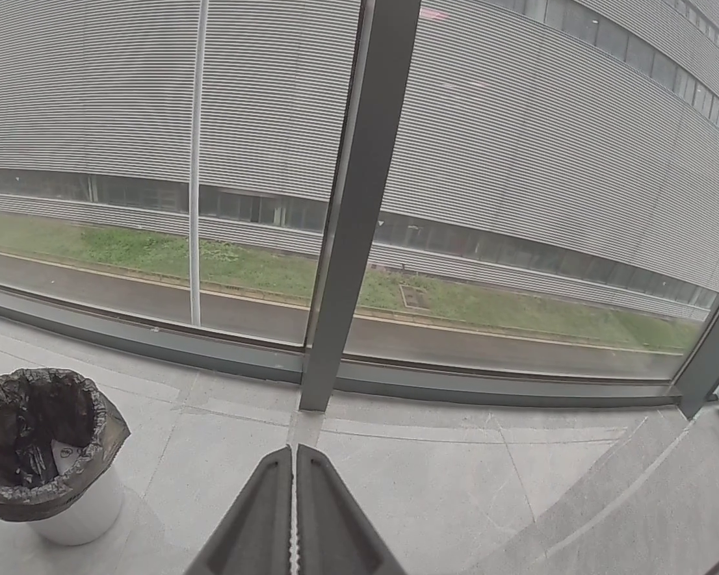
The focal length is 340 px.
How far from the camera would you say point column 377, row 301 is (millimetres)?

818 millimetres

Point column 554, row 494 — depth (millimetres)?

691 millimetres

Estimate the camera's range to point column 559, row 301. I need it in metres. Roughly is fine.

0.86 metres

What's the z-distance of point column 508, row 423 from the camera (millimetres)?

867 millimetres

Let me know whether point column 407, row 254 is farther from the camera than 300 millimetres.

yes

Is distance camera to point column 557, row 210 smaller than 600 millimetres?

no

